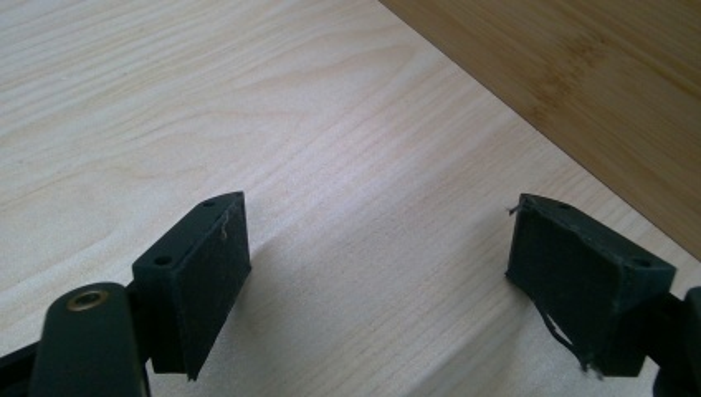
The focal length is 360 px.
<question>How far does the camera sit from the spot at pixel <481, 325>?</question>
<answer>Roughly 9.4 cm.</answer>
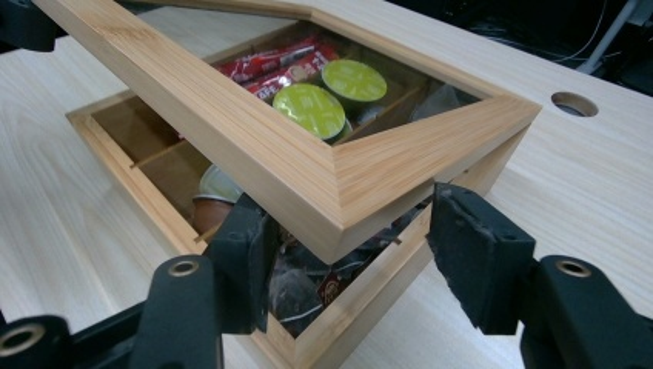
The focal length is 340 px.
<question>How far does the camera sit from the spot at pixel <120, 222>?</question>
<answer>Roughly 25.6 cm.</answer>
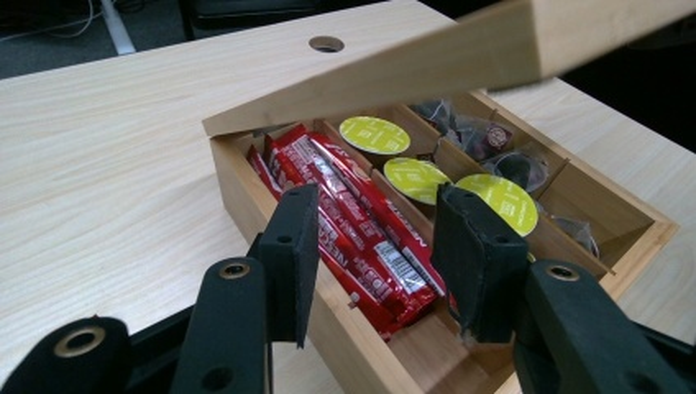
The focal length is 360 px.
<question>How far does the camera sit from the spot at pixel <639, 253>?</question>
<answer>Roughly 21.6 cm.</answer>
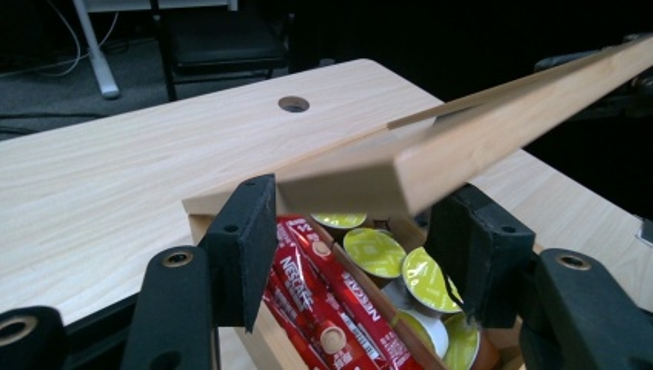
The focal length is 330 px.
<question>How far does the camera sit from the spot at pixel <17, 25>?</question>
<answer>Roughly 135.4 cm.</answer>
